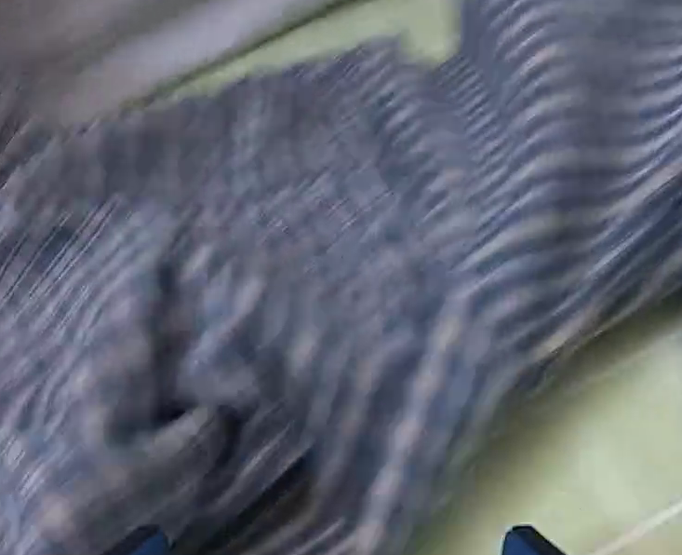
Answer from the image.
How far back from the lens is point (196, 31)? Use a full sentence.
From where the picture was taken, point (196, 31) is about 0.332 m away.
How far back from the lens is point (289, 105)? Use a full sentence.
From where the picture was taken, point (289, 105) is about 0.268 m away.
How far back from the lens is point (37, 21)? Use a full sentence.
From where the picture was taken, point (37, 21) is about 0.339 m away.
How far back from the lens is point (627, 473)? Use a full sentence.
From where the picture was taken, point (627, 473) is about 0.161 m away.
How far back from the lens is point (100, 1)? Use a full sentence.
From where the picture was taken, point (100, 1) is about 0.334 m away.
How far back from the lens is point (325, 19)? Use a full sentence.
From where the picture was taken, point (325, 19) is about 0.335 m away.
